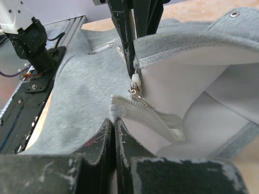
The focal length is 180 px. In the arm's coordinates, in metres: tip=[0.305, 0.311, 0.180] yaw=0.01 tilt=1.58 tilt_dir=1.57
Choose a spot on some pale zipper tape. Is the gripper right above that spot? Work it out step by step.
Pale zipper tape: pixel (119, 109)
Where the gripper would land: (114, 122)
Error right in the image ≈ 0.007 m
Error up in the image ≈ 0.007 m
Image right, in the arm's axes = (cos(yaw), sin(yaw)) = (cos(0.01), sin(0.01)) = (1.000, 0.010)
Image up, in the arm's axes = (-sin(yaw), cos(yaw)) = (-0.010, 1.000)
Move = error right * image right + error up * image up = 0.007 * (1.000, 0.010) + 0.007 * (-0.010, 1.000) = (0.007, 0.007) m
Goal = tip + move = (0.305, 0.311) + (0.007, 0.007) = (0.312, 0.318) m
Distance to move = sqrt(0.007^2 + 0.007^2) = 0.010 m
Lined up (within 0.02 m)? 0.010 < 0.02, so yes
